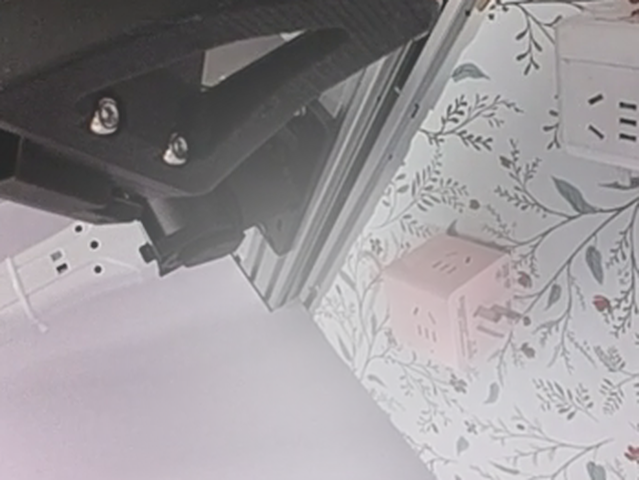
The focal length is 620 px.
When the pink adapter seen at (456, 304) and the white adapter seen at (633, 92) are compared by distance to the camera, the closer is the white adapter.
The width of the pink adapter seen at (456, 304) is 79 millimeters.
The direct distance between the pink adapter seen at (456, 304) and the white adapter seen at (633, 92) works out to 179 millimeters.
